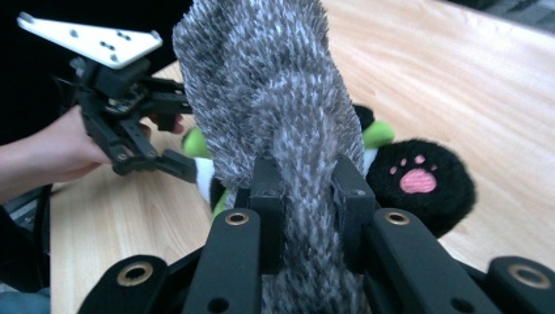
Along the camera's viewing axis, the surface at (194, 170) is 24 cm out.
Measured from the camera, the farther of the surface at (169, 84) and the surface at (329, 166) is the surface at (169, 84).
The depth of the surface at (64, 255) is 31 cm.
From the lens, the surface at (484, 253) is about 21 cm away.
